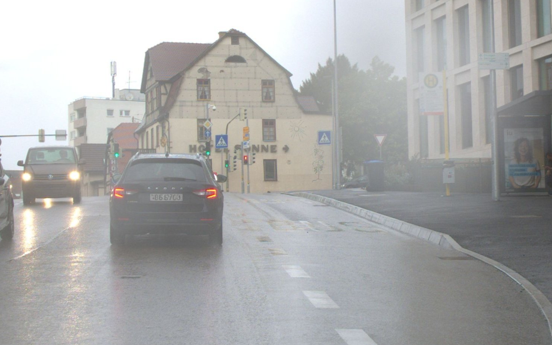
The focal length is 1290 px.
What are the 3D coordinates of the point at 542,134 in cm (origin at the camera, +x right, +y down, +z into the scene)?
(761, -107, 3687)

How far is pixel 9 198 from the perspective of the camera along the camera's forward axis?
64.6 ft

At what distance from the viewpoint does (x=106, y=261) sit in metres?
17.2

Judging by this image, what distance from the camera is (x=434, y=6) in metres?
67.9

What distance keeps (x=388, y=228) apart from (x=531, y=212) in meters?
3.59

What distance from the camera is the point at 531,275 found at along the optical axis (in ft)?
52.2

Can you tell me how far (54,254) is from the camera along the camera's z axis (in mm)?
18663

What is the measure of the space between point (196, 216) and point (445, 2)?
1939 inches

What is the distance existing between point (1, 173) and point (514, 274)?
876cm

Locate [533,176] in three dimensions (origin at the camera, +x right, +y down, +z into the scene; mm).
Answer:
(7311, 113, 36805)

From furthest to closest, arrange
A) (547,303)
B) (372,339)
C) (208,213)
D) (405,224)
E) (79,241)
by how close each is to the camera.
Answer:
(405,224) > (79,241) > (208,213) > (547,303) > (372,339)

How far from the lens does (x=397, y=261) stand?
17.9 metres

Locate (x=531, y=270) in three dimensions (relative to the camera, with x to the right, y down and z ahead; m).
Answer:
(3.30, 1.26, 16.73)

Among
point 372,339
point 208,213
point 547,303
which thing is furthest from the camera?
point 208,213

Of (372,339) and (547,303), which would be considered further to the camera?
(547,303)

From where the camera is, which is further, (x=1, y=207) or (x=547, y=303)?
(x=1, y=207)

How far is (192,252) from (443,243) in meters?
5.20

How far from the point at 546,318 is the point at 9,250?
1012 centimetres

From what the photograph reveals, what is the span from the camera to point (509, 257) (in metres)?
18.5

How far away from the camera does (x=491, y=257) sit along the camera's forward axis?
18899 millimetres

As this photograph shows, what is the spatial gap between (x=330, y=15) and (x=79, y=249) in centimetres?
5082

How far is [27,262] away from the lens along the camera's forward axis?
1734cm

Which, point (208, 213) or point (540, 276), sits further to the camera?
point (208, 213)
